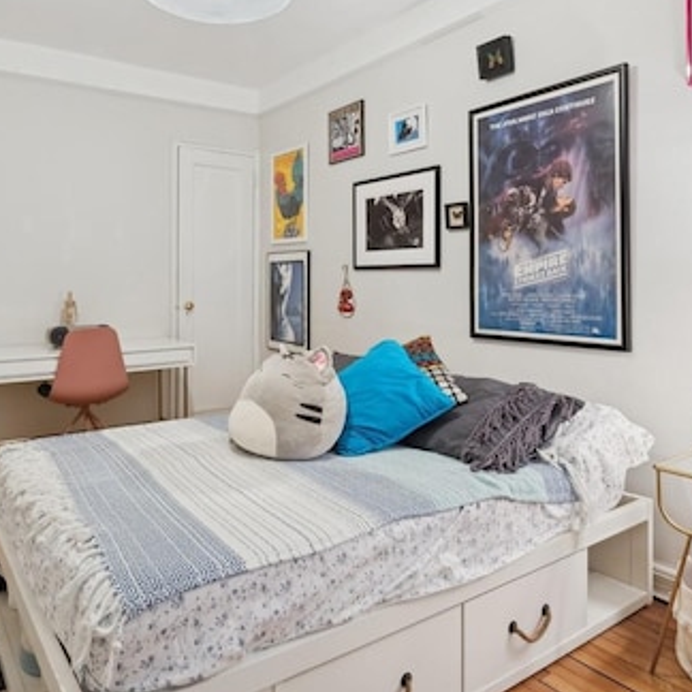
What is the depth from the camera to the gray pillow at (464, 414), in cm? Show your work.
Edge pixels: (402, 444), (512, 385)
True size across the line of sight ≈ 43.9 cm
Size in pixels = √((512 - 402)² + (444 - 385)²) = 125 px
Focal length ≈ 630 px
Depth = focal length · true size / size in pixels = 630 · 43.9 / 125 = 221.3 cm
